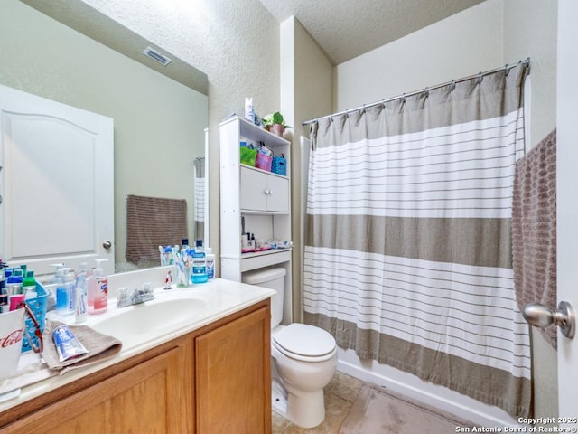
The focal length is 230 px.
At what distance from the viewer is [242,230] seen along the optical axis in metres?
1.59

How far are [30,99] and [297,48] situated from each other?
5.67 ft

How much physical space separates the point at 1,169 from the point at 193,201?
68 centimetres

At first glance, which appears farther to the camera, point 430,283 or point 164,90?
point 430,283

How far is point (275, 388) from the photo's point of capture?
4.97 ft

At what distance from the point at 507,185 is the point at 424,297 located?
2.59 feet

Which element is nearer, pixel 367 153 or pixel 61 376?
pixel 61 376

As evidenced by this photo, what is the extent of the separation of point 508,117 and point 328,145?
3.52ft

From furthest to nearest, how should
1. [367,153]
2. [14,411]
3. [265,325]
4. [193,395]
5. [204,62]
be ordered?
[367,153] > [204,62] > [265,325] > [193,395] > [14,411]

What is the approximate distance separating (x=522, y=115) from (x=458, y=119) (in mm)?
282

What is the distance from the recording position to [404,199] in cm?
157

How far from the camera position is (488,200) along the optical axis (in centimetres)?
132

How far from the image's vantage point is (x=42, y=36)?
83 centimetres

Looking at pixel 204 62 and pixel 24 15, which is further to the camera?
pixel 204 62

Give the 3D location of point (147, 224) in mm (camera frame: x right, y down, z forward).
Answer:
(-676, 37, 1111)

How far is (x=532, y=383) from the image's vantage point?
3.91 feet

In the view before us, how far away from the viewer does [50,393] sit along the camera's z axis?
0.49m

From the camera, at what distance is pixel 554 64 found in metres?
0.86

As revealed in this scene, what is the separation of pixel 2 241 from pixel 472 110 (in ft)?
7.27

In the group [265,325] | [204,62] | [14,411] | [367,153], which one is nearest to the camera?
[14,411]

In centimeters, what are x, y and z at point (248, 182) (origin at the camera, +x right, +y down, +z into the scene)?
(-25, -21, 143)

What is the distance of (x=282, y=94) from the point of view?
1.91 m

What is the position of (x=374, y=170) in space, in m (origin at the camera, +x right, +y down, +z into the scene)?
(0.62, -0.34, 1.69)
